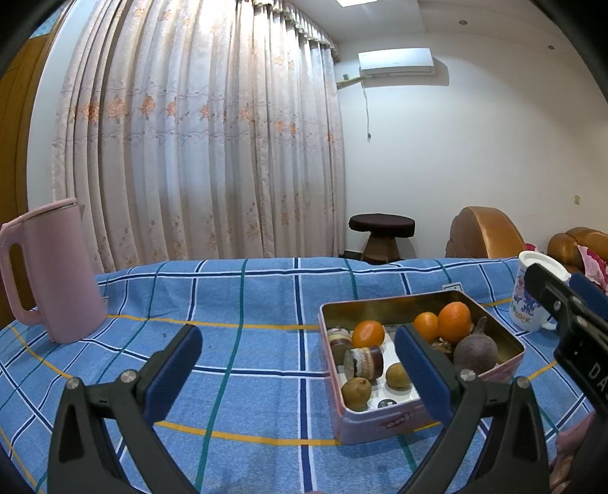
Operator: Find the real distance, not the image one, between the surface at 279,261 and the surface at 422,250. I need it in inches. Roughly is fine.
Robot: They're about 95 inches apart.
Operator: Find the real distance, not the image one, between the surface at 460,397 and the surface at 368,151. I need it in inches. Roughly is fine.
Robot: They're about 103 inches apart.
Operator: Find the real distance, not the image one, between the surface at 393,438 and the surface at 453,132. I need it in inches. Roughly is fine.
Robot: They're about 103 inches apart.
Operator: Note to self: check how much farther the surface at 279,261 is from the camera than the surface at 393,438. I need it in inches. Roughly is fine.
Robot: Looks like 9 inches.
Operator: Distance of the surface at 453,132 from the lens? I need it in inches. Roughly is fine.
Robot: Its depth is about 67 inches.
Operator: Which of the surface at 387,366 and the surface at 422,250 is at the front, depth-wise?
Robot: The surface at 387,366, I think.
